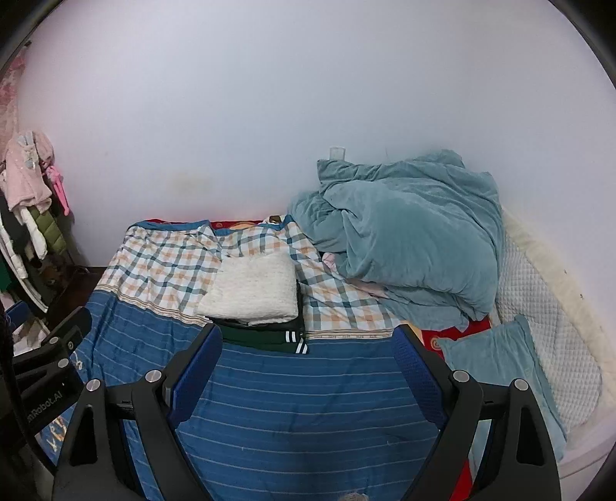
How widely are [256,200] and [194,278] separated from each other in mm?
532

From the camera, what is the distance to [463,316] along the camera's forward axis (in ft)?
2.561

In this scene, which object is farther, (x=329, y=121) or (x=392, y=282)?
(x=329, y=121)

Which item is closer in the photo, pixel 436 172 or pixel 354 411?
pixel 354 411

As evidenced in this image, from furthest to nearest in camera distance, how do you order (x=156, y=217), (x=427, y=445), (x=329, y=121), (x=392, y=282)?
1. (x=156, y=217)
2. (x=329, y=121)
3. (x=392, y=282)
4. (x=427, y=445)

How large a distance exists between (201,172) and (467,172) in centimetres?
126.5

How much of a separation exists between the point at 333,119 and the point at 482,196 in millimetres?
743

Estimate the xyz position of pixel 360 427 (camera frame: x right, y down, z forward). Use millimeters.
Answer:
(150, 453, 529)

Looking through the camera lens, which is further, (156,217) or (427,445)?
(156,217)

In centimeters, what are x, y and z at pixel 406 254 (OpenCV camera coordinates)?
(31.0, -2.6, 69.4)

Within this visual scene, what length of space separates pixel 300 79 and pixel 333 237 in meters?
0.729

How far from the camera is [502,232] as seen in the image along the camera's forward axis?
0.707m

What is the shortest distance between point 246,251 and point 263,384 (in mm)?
596

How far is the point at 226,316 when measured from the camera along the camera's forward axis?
0.658m

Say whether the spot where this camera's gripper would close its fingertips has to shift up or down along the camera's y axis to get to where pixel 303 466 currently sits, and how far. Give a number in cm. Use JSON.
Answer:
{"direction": "down", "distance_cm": 48.0}

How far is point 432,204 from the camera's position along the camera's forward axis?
751 millimetres

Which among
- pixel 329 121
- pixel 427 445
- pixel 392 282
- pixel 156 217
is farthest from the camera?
pixel 156 217

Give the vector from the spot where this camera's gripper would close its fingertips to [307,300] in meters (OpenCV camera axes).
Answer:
(0.002, 0.099, 0.736)

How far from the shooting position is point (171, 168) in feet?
3.430

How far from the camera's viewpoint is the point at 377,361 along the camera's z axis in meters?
0.699

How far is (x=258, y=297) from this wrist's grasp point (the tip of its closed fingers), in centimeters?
55.8

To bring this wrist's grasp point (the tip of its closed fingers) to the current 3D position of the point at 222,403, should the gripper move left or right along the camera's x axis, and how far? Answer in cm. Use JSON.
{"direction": "left", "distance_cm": 23.9}

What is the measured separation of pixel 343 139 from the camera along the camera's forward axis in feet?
3.357

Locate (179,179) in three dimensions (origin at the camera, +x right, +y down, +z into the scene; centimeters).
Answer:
(-67.9, -44.9, 109.2)

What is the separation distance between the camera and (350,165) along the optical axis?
106.5 cm

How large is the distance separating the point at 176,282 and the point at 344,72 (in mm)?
1180

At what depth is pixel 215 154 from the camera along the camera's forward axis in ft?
3.394
